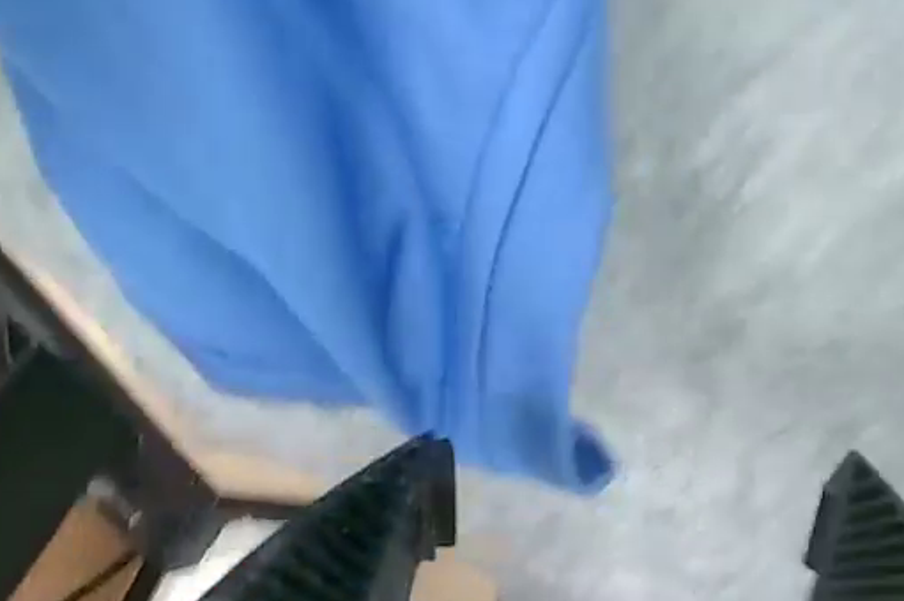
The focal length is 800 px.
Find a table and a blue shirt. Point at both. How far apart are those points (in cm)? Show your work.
Table: pixel (795, 205), depth ≈ 17.9 cm
Blue shirt: pixel (337, 152), depth ≈ 17.4 cm
Gap across the image ≈ 10.1 cm
Depth gap = 17.9 − 17.4 = 0.5 cm
Total distance = √(gap across the image² + depth gap²) = √(10.1² + 0.5²) = 10.1 cm
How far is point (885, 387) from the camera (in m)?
0.20
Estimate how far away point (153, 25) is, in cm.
15.8
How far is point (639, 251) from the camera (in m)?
0.19
